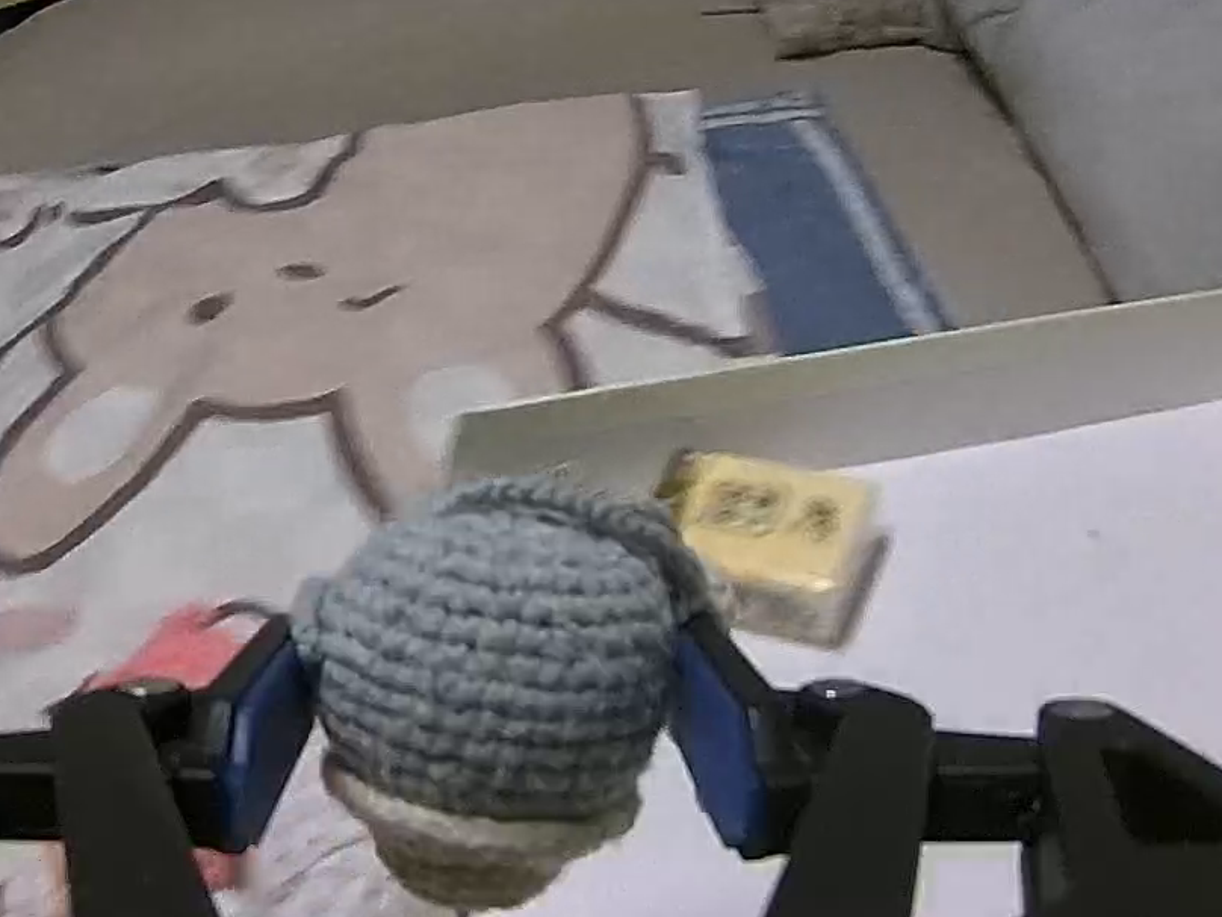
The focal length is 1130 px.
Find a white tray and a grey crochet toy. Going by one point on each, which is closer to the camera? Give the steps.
White tray: pixel (1169, 510), depth ≈ 33.6 cm
Grey crochet toy: pixel (489, 652), depth ≈ 11.3 cm
Compare the depths: 11.3 < 33.6
Closer: grey crochet toy
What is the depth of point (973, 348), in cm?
36.7
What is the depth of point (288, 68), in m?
0.833
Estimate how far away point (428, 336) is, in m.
0.505
